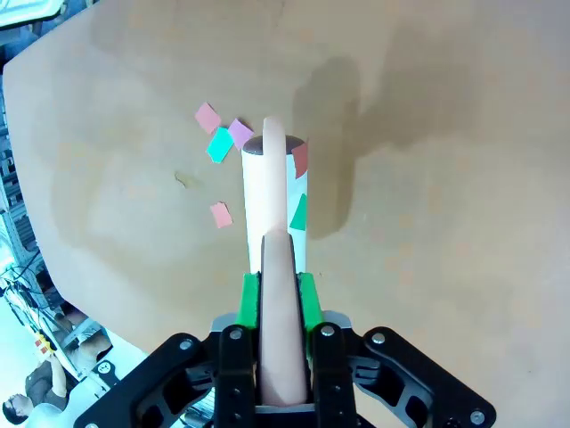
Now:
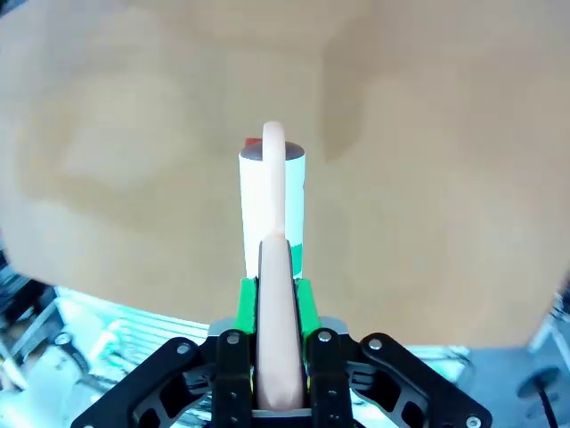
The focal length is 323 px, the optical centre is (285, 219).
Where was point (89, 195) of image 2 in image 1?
[119, 260]
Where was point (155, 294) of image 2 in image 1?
hidden
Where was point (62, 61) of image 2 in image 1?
[80, 113]
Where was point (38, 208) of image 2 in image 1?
[75, 253]
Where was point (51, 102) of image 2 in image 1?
[75, 155]
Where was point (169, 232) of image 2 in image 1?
[199, 319]
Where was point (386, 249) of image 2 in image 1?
hidden
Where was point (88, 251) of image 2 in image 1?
[123, 307]
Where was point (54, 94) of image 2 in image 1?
[77, 147]
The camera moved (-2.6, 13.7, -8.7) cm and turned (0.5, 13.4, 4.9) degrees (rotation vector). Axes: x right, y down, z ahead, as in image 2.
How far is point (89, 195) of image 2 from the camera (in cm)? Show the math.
Match in image 1: (119, 260)
Lens distortion: too large to triangulate
Depth ≈ 48.3 cm
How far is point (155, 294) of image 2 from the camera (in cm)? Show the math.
Match in image 1: hidden, so can't triangulate
Depth ≈ 53.6 cm
